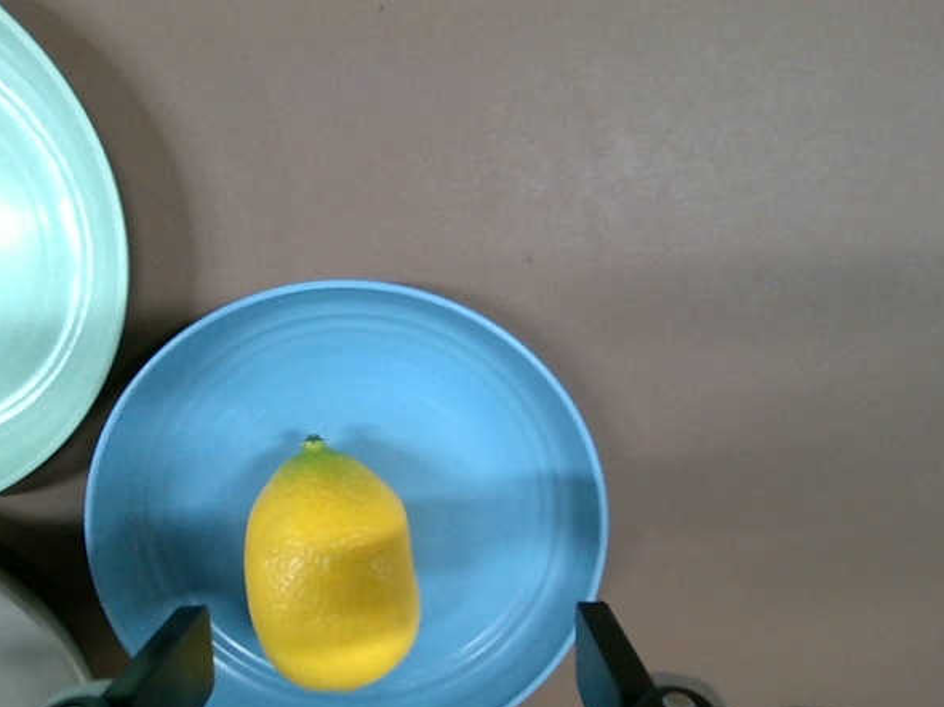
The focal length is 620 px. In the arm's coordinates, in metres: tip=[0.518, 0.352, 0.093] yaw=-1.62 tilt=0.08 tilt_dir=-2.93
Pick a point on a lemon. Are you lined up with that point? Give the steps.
Lemon: at (332, 570)
Where the gripper would land: (399, 534)
Offset right in the picture ≈ -0.021 m
Offset up in the picture ≈ -0.005 m
Picture right, in the arm's axes = (cos(yaw), sin(yaw)) = (cos(-1.62), sin(-1.62)) = (-0.049, -0.999)
Picture up, in the arm's axes = (-sin(yaw), cos(yaw)) = (0.999, -0.049)
Move = offset right · picture right + offset up · picture up = -0.021 · (-0.049, -0.999) + (-0.005) · (0.999, -0.049) = (-0.004, 0.021) m
Goal = tip + move = (0.518, 0.352) + (-0.004, 0.021) = (0.514, 0.373) m
Length of the move = √((-0.004)² + 0.021²) = 0.021 m
Lined up (within 0.02 m)? 0.021 ≥ 0.02, so no
